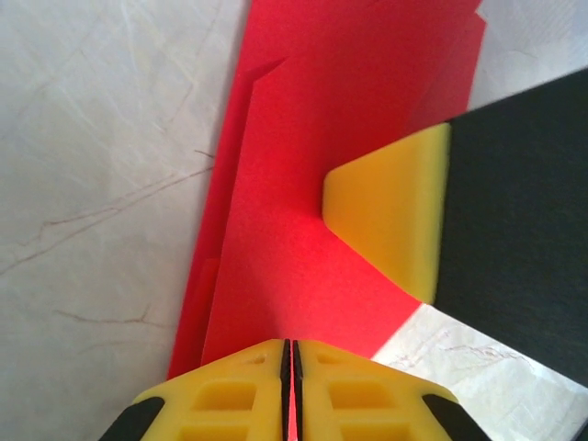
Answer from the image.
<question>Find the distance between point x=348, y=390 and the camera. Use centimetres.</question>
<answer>Around 7.0 centimetres.</answer>
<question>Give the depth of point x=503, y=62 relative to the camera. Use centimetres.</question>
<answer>Roughly 14.4 centimetres from the viewpoint.</answer>
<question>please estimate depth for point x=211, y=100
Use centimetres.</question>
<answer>The depth is 7.9 centimetres.</answer>
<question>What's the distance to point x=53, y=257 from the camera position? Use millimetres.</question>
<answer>Maybe 67 millimetres.</answer>
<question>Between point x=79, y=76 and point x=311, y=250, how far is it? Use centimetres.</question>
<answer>The distance is about 6.6 centimetres.</answer>
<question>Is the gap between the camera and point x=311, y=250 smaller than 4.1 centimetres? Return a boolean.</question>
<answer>False</answer>
